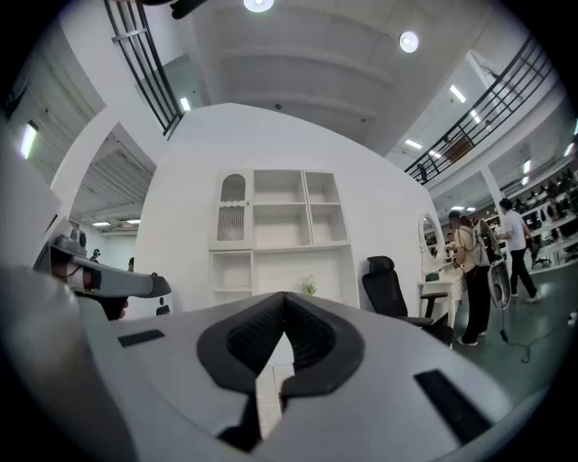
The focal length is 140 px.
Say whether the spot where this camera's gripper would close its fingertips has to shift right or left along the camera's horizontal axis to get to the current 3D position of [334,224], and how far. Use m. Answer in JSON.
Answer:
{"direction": "right", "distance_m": 0.376}

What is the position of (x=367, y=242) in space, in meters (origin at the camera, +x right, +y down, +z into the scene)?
(0.701, 0.120, 1.124)

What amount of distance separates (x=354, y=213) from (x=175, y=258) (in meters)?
1.587

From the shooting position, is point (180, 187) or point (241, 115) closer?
point (180, 187)

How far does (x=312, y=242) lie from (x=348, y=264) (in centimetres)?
30.7

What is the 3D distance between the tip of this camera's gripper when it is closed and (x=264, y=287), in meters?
0.937

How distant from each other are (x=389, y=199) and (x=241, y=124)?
1.977 m

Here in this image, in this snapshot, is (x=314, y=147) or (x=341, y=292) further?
(x=314, y=147)

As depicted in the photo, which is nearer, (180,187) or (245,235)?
(245,235)

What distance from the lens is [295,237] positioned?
3.529ft

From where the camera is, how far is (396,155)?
3507mm

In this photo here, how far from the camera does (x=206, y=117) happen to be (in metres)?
1.410

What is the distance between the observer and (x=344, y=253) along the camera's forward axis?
93.8 cm

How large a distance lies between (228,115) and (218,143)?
629mm

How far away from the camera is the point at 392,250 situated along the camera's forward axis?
1.136 m

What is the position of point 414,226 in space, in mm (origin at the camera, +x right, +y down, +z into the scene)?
(1453, -34, 1258)

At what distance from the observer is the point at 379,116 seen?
114.43 inches

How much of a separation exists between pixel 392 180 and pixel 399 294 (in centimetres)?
130.9

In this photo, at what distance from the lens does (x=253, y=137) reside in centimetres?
135.5

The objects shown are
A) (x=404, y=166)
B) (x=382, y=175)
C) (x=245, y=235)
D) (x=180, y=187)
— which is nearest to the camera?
(x=245, y=235)

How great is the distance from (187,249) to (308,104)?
4326mm

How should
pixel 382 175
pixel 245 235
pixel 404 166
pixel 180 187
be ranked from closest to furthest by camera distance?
1. pixel 245 235
2. pixel 180 187
3. pixel 382 175
4. pixel 404 166

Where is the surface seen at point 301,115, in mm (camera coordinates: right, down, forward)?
(354, -3286, 3286)

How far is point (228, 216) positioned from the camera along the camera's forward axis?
2.937 ft

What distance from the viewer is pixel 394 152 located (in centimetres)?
338.8

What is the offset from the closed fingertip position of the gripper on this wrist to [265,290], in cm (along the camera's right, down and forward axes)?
(-16.8, 39.6, 83.6)

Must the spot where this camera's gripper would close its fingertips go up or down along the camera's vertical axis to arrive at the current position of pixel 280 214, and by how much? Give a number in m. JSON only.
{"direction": "up", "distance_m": 0.173}
